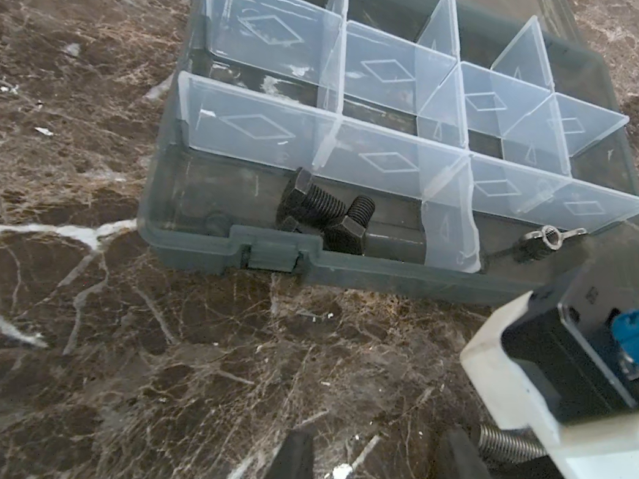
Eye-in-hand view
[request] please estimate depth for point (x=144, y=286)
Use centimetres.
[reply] 20.9
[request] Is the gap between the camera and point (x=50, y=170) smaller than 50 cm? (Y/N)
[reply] Y.
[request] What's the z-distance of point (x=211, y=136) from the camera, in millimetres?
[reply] 219
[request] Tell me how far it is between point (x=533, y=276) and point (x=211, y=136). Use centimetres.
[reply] 22.0
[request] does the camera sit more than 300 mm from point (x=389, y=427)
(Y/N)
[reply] N.
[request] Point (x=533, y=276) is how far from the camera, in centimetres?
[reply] 26.8
